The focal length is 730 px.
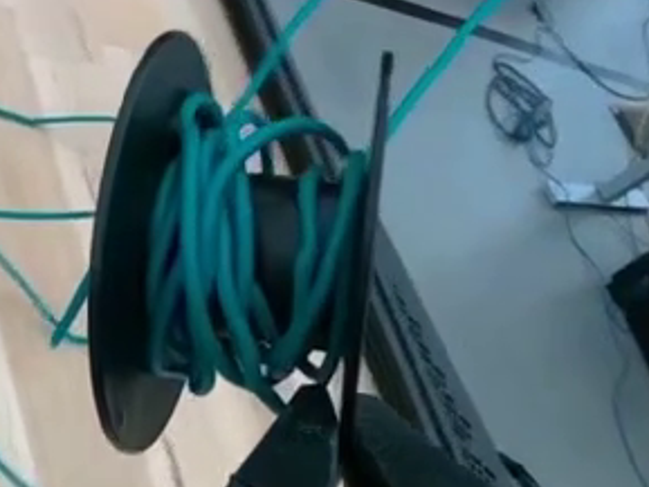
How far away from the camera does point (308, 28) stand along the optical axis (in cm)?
200.5

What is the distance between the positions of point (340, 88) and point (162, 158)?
187.4 cm

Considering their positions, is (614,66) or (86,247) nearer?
(86,247)

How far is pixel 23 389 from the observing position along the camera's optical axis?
0.258 metres

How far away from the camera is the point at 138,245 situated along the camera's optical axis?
11.2 cm

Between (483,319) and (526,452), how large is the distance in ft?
1.109

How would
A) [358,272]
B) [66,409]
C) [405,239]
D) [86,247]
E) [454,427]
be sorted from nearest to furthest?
[358,272], [66,409], [86,247], [454,427], [405,239]

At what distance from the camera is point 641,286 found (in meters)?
2.312

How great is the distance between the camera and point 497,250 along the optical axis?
204.7 cm

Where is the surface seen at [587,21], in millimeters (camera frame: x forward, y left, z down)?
(3476, -1186, -1005)

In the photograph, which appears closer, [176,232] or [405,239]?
[176,232]

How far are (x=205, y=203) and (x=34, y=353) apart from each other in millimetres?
187

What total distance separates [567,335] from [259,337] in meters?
2.078

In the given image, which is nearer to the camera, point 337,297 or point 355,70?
point 337,297

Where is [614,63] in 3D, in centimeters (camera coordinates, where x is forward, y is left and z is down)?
(340.7, -128.5, -79.5)

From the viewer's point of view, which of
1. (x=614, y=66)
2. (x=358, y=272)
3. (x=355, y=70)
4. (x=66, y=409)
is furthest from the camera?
(x=614, y=66)

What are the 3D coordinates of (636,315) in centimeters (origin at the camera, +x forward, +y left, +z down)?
(231.3, -96.3, 22.8)

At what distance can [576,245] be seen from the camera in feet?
7.757

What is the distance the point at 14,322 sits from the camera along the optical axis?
0.269m

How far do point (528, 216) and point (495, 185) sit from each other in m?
0.149

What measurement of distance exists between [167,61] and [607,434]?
205.2cm

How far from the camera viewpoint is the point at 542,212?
2.335 m

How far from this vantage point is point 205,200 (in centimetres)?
11.3
